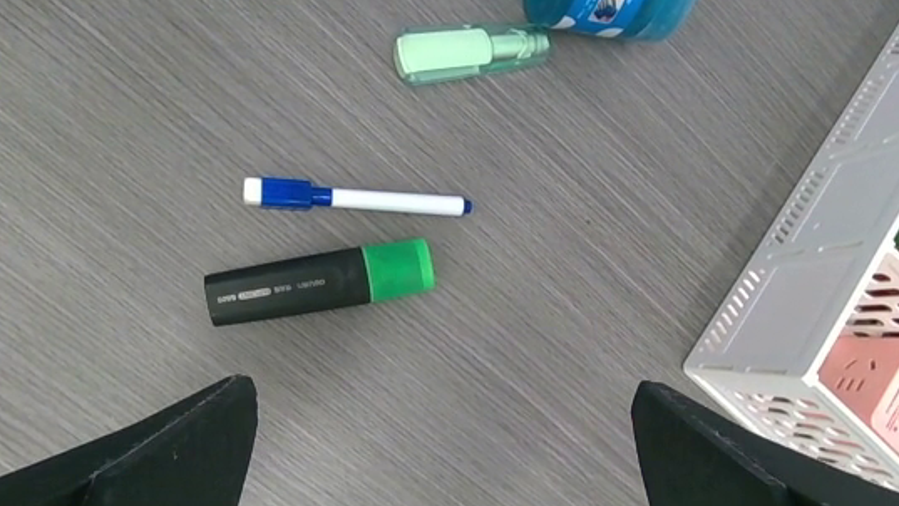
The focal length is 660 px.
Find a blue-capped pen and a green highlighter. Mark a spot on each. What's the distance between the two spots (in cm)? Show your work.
Blue-capped pen: at (261, 191), depth ~ 30.2 cm
Green highlighter: at (434, 54), depth ~ 32.8 cm
Offset across the image ~ 10.8 cm
Depth offset = 32.8 - 30.2 = 2.6 cm
Straight-line distance = sqrt(offset across the image**2 + depth offset**2) = sqrt(10.8**2 + 2.6**2) = 11.1 cm
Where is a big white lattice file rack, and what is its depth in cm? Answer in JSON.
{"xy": [827, 275], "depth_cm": 32.7}
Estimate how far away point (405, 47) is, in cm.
32.4
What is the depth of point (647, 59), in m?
0.380
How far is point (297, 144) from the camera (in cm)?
31.8
